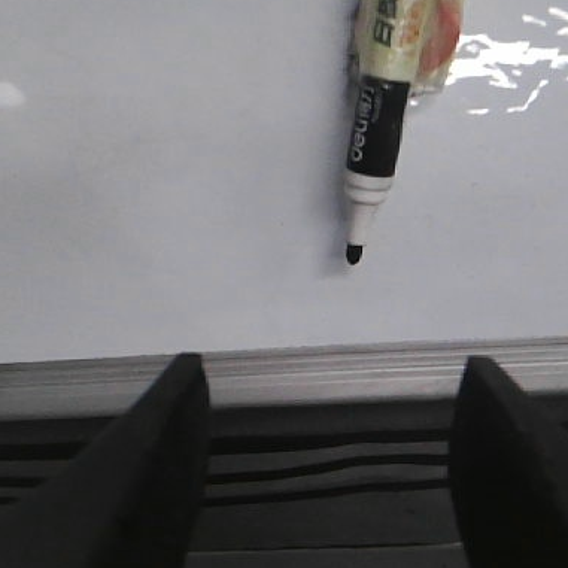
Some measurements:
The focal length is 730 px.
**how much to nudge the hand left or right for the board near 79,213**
0.077m to the left

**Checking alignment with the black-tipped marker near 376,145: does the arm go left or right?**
Right

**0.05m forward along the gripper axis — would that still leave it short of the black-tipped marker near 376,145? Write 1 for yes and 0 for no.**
1

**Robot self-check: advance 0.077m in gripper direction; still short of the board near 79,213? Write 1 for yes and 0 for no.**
1

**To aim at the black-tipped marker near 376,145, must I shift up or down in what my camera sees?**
Up

